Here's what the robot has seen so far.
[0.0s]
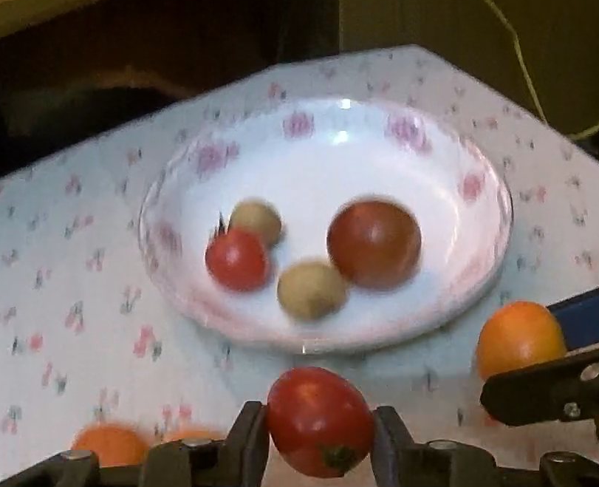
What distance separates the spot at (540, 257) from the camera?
I'd estimate 26.6 cm.
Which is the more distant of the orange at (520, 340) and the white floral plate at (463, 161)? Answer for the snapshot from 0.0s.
The white floral plate.
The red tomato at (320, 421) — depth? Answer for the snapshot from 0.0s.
It's 13.2 cm away.
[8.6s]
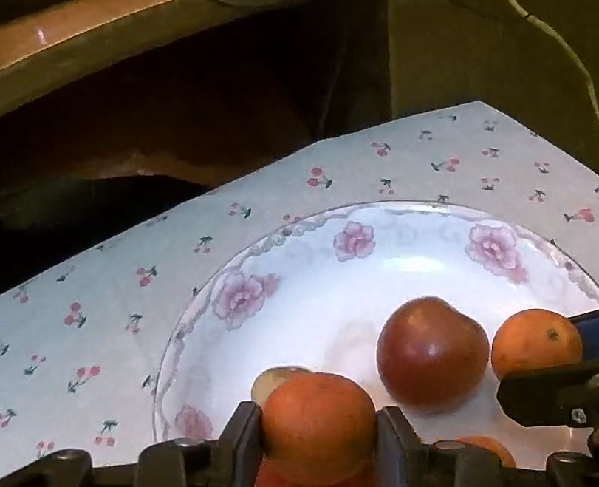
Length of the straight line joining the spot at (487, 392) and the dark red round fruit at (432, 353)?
roughly 3.9 cm
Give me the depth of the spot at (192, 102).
38.0 cm or so.
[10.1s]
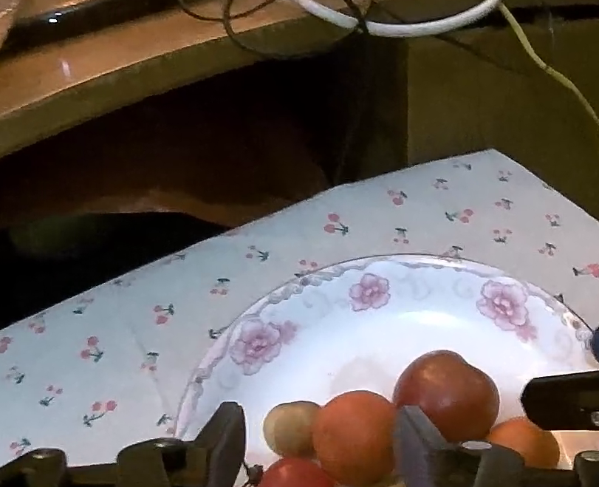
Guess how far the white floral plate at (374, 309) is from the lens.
The camera is 25.5 cm from the white floral plate at (374, 309).
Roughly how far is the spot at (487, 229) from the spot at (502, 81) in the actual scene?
Close to 11.9 cm.
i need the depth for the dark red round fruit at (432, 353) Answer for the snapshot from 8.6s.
About 18.3 cm from the camera.
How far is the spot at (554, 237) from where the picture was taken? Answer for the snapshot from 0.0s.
The depth is 27.5 cm.
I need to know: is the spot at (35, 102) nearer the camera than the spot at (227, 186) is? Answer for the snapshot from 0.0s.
Nope.
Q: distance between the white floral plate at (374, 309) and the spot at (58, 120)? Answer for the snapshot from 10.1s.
roughly 17.7 cm
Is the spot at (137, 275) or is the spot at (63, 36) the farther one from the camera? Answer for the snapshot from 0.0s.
The farther one is the spot at (63, 36).
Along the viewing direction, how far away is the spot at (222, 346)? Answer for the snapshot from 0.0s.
About 23.9 cm from the camera.
